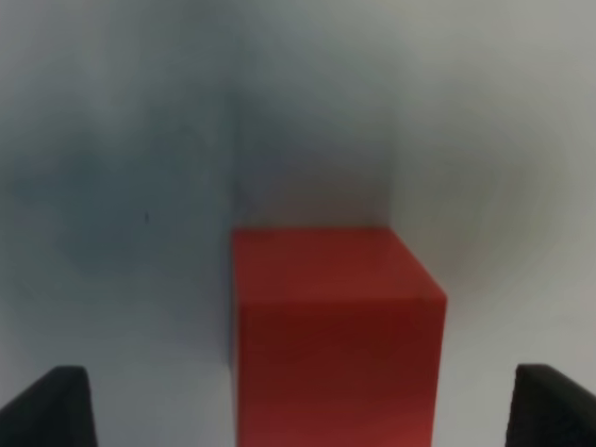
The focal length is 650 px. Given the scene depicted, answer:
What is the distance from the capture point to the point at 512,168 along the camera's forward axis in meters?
0.176

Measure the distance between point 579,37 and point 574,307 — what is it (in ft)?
0.250

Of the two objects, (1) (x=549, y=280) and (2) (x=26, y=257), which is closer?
(2) (x=26, y=257)

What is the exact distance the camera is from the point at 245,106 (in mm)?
163

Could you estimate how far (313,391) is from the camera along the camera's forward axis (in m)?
0.131

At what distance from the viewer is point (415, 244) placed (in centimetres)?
18.0

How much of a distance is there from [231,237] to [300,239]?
0.064ft

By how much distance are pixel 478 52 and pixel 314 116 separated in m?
0.044

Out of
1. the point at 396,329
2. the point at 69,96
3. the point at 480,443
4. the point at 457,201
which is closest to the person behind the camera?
the point at 396,329

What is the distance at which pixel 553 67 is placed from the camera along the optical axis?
0.169 metres

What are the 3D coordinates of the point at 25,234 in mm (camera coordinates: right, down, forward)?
(-70, 3, 167)

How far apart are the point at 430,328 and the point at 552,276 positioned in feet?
0.242

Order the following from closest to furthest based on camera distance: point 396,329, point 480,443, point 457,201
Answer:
point 396,329 → point 457,201 → point 480,443

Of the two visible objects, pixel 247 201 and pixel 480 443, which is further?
pixel 480 443

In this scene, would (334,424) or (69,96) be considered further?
(69,96)

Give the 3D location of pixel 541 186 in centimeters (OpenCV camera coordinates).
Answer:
(6.6, -1.0, 17.9)

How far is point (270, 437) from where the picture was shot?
0.437ft

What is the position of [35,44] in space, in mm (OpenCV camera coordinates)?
(-62, -42, 153)

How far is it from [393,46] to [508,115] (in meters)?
0.036

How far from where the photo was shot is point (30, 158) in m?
0.161

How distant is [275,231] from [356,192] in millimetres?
24

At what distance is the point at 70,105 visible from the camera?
0.518 ft

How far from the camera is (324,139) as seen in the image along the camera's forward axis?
168 mm
